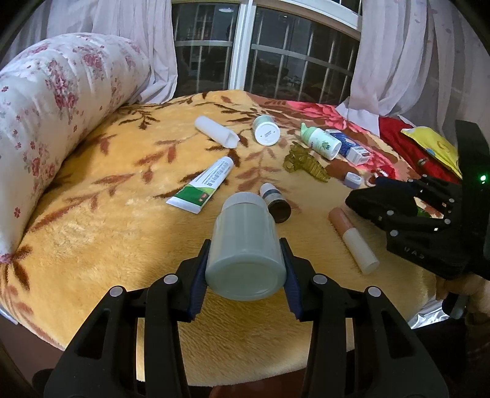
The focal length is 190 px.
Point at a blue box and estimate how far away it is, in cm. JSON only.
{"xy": [349, 150], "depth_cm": 36.1}
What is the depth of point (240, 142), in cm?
33.2
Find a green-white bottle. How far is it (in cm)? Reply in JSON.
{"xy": [320, 144], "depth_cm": 34.0}
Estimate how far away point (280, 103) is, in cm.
60.6
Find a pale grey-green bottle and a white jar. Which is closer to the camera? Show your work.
Pale grey-green bottle: at (245, 233), depth ≈ 9.3 cm
White jar: at (265, 130), depth ≈ 32.2 cm
Comparison: 9.3 < 32.2
Answer: pale grey-green bottle
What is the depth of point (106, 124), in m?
0.315
